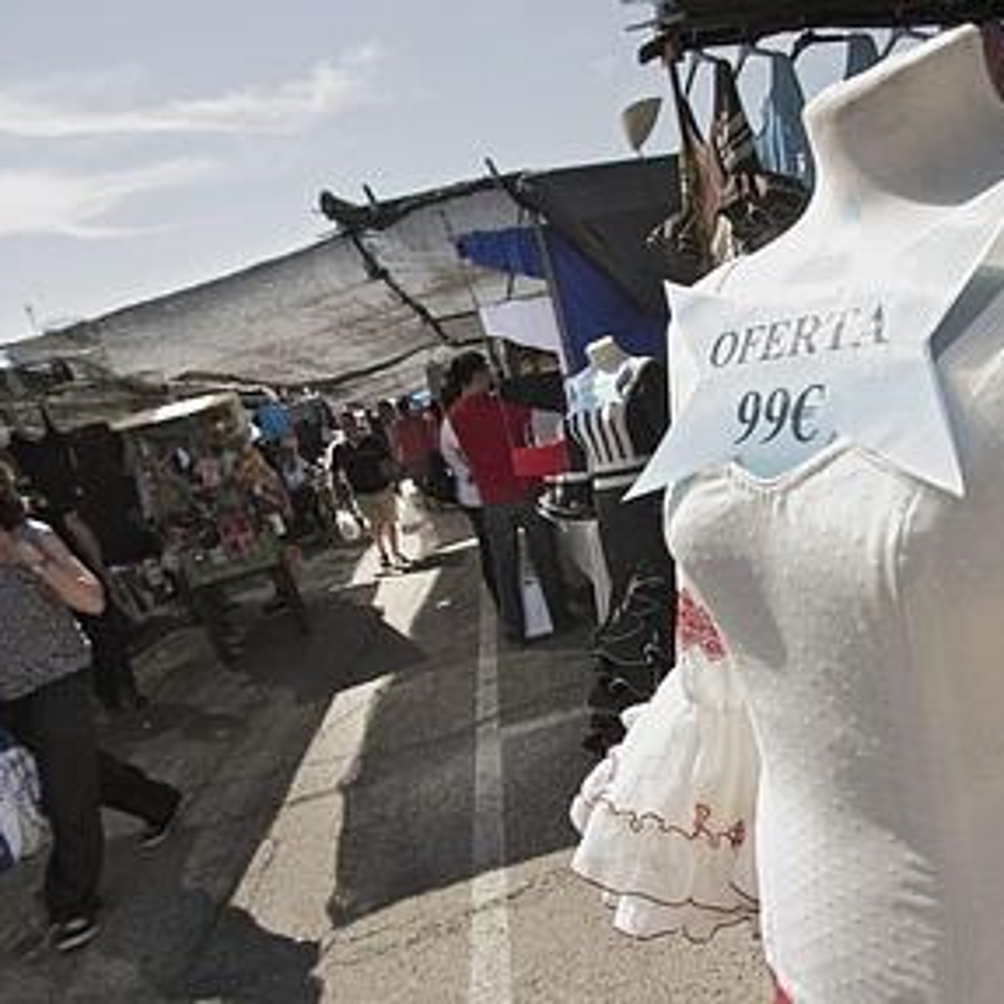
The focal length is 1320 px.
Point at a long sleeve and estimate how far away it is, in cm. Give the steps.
Location: (676, 799)
Endpoints: (655, 935), (690, 589)
Size in pixels = √((690 − 655)² + (935 − 589)²) = 348 px
Real size ≈ 32.0 cm
Depth = focal length × real size / size in pixels = 1320 × 32.0 / 348 = 121.4 cm
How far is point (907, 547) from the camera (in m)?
0.92
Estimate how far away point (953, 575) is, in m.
0.91
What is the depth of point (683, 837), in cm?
121.0
